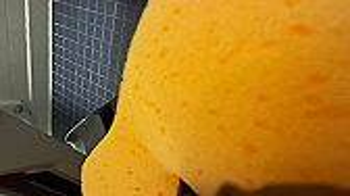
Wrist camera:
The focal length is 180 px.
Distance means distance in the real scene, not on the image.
* **d(the spot at pixel [49, 94], the spot at pixel [15, 109]):** 18 cm
* **closer to camera (the spot at pixel [53, 144] vs the spot at pixel [13, 105]):** the spot at pixel [53, 144]
* **sensor-to-spot at pixel [15, 65] distance:** 86 cm
* **which farther the spot at pixel [117, 55] or the spot at pixel [15, 109]:** the spot at pixel [15, 109]
* **camera depth of the spot at pixel [49, 94]:** 104 cm
